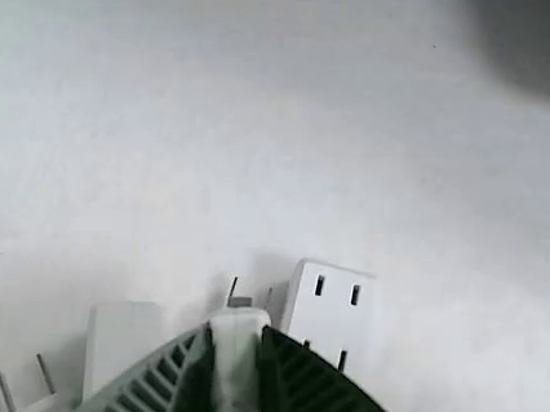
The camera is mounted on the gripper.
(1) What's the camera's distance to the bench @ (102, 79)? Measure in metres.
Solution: 0.222 m
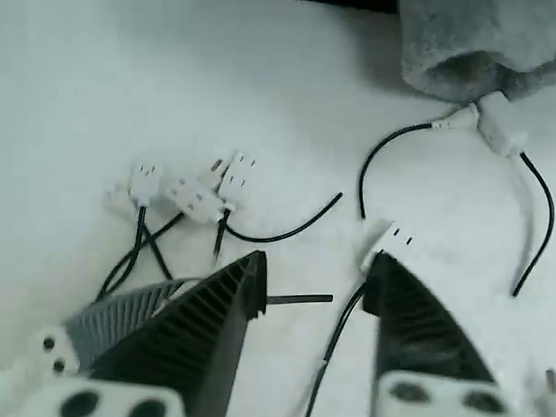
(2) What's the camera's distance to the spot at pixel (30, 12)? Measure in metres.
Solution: 0.578 m
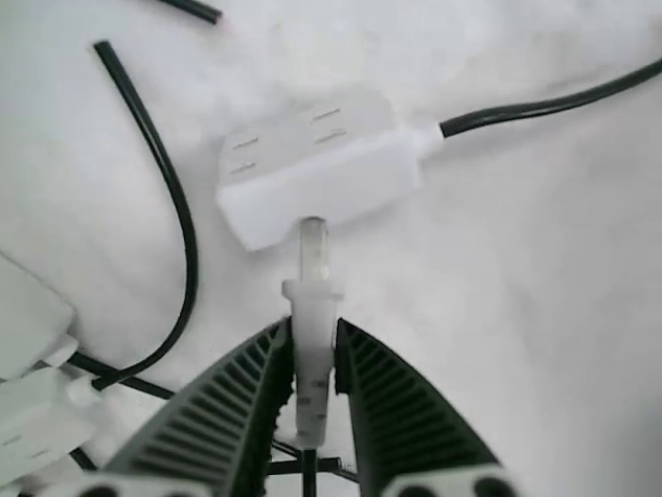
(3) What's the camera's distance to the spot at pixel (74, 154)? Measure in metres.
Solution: 0.126 m
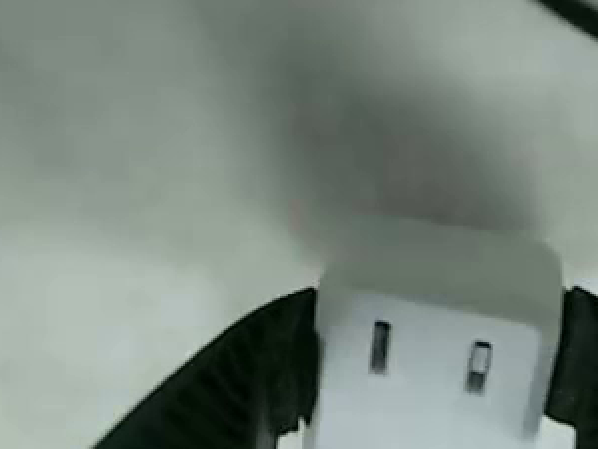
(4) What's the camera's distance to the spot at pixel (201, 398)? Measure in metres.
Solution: 0.106 m
